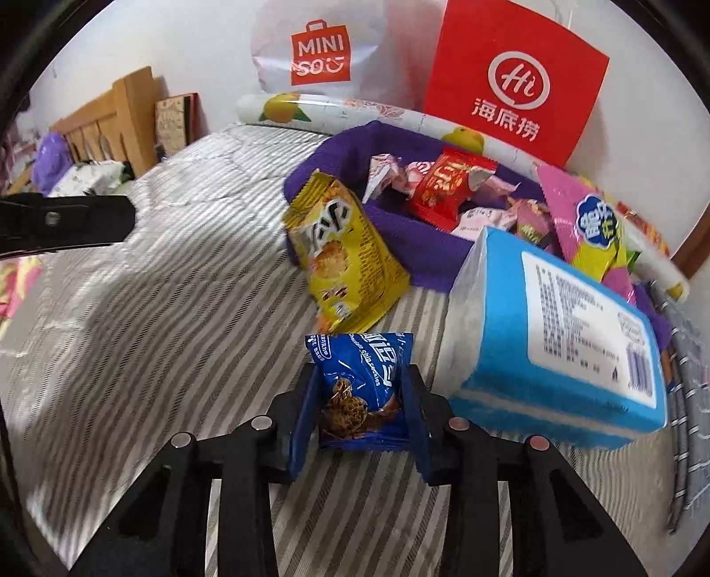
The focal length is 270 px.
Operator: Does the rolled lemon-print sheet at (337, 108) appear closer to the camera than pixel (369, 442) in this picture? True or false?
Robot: false
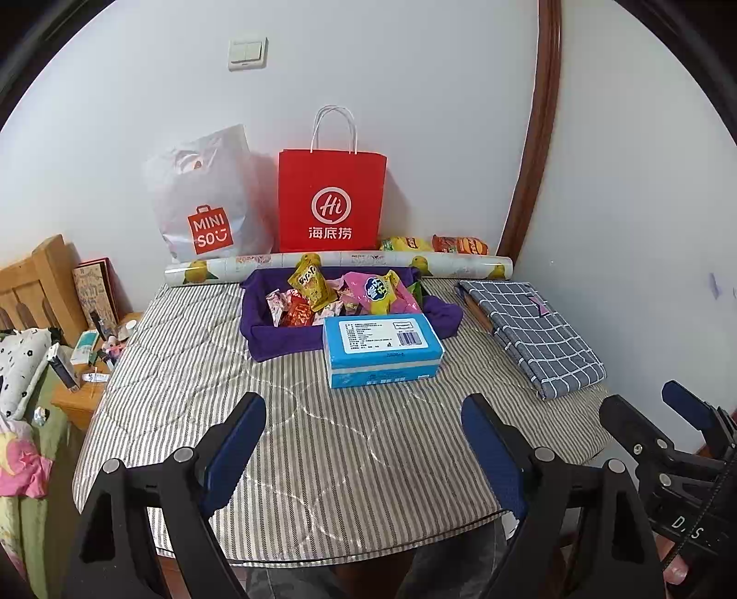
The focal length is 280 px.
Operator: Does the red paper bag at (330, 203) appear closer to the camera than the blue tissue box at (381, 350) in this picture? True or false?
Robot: false
